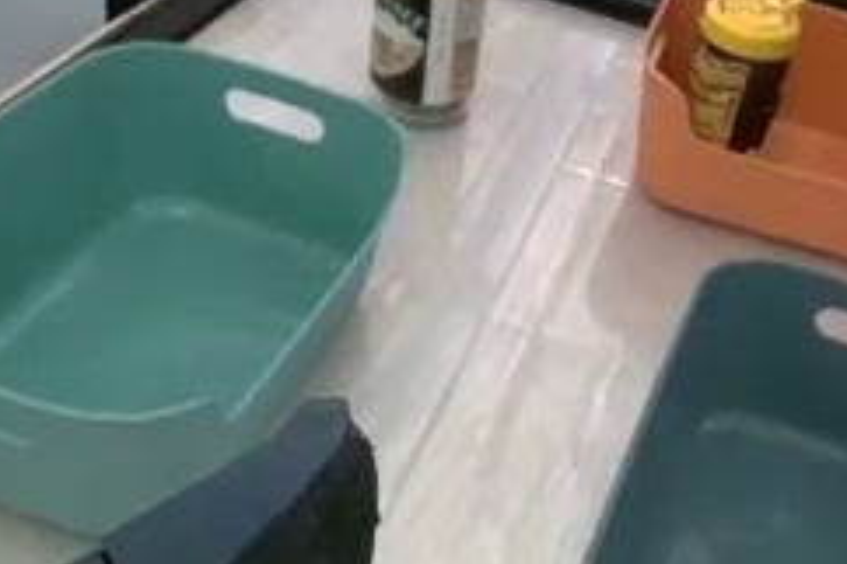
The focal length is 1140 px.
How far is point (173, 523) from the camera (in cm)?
7.8
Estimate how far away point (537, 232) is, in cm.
57.5
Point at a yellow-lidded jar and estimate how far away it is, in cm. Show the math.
Location: (754, 29)
Endpoints: (712, 143), (760, 0)
Size in the image = sqrt((760 - 712)^2 + (143 - 0)^2) = 151 px
Actual size: about 7.5 cm
Distance from the camera = focal length * actual size / size in the image = 1140 * 7.5 / 151 = 56.6 cm
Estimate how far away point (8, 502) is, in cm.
37.6
